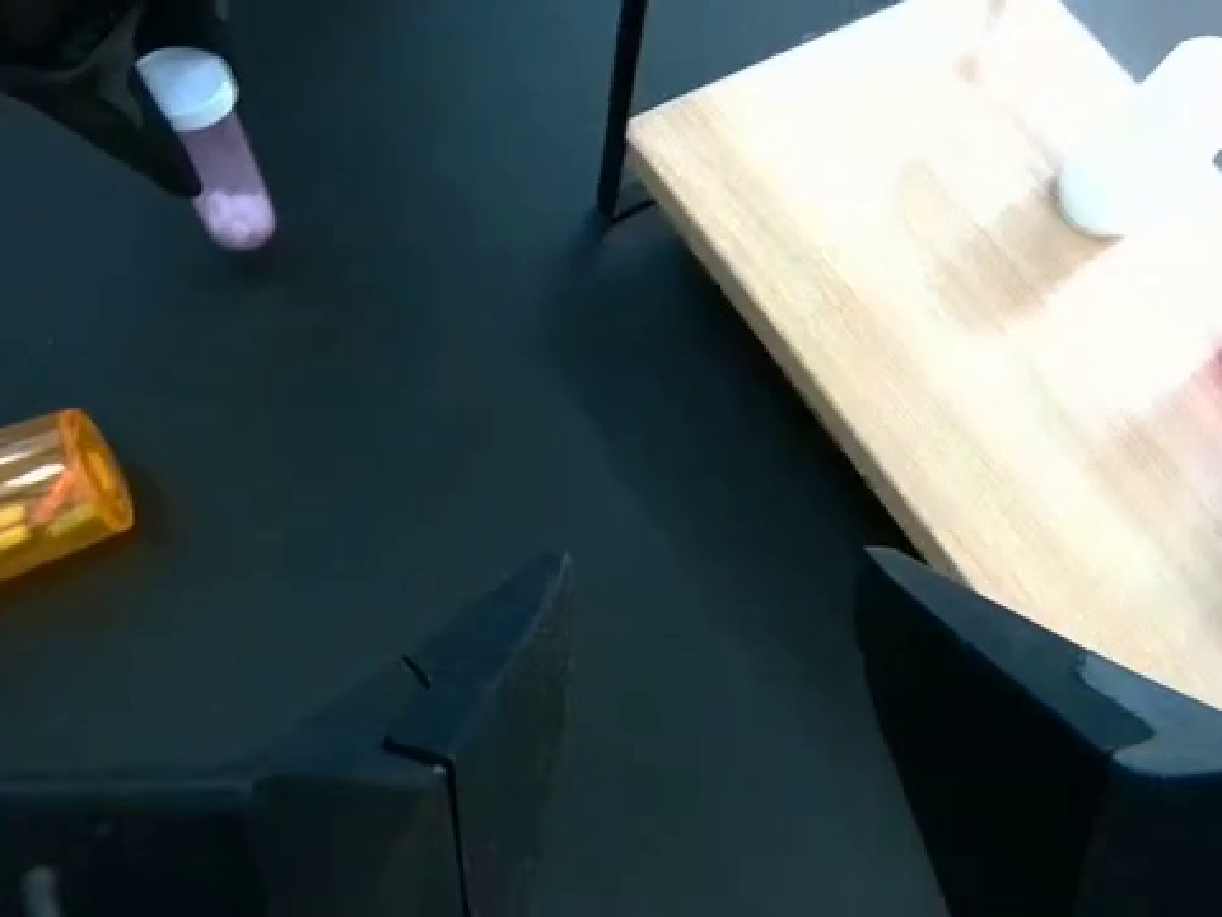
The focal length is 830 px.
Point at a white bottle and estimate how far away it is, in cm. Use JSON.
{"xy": [1200, 103], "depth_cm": 24.5}
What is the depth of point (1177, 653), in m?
0.246
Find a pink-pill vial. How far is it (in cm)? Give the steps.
Location: (187, 75)
Edge pixels: (176, 50), (257, 245)
Span in the image = sqrt((257 - 176)**2 + (245 - 50)**2) = 211 px
True span ~ 6.2 cm
Distance = focal length * true span / span in the image = 830 * 6.2 / 211 = 24.4 cm
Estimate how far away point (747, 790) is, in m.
0.257
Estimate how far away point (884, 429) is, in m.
0.258
